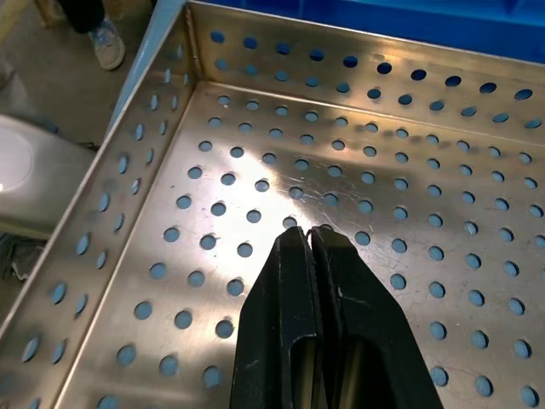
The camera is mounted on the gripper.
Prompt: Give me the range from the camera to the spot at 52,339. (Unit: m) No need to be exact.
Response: About 0.11 metres.

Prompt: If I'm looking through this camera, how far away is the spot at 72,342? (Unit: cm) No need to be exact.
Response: About 12 centimetres.

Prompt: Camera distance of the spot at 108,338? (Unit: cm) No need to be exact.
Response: About 13 centimetres.

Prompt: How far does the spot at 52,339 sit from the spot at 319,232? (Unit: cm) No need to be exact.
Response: About 10 centimetres.

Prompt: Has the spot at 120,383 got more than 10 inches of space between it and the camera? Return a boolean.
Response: False

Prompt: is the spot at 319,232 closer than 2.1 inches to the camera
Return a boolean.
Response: False

